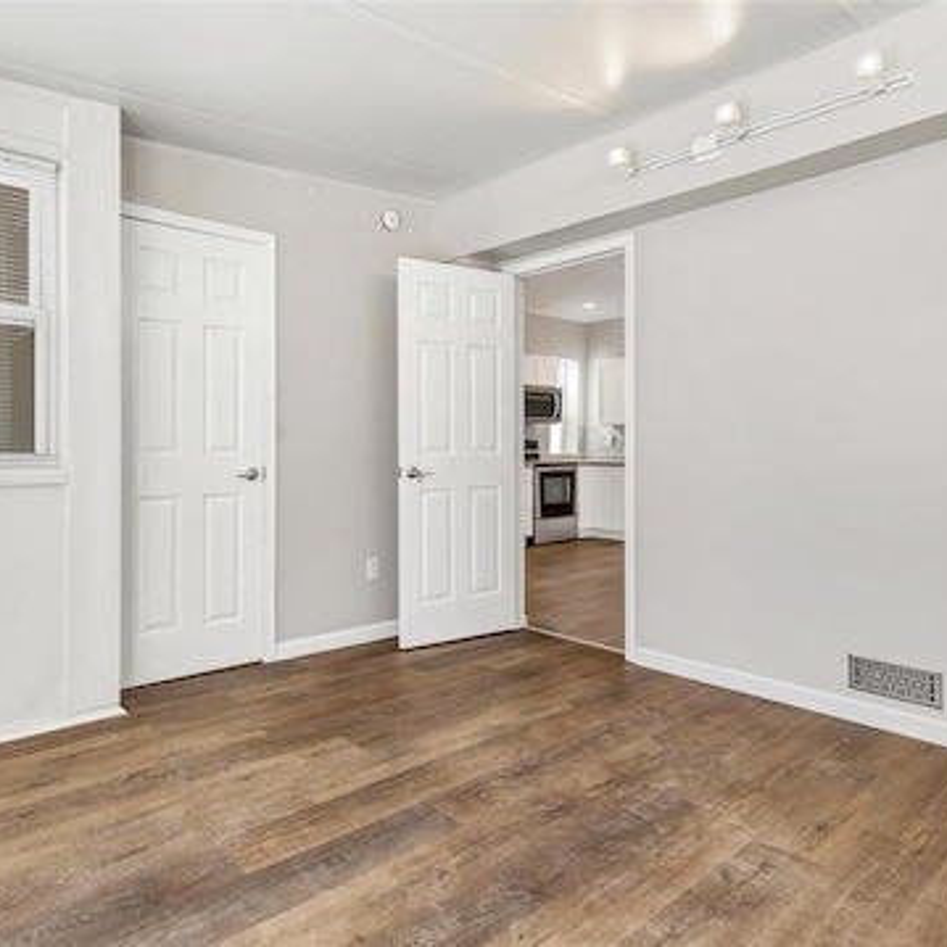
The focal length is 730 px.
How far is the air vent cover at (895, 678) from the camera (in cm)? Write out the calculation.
Opposite edges: (846, 671), (944, 691)
Actual span ≈ 37.5 cm
Apparent span = √((944 - 846)² + (691 - 671)²) = 100 px
Depth = focal length · actual span / apparent span = 730 · 37.5 / 100 = 273.8 cm
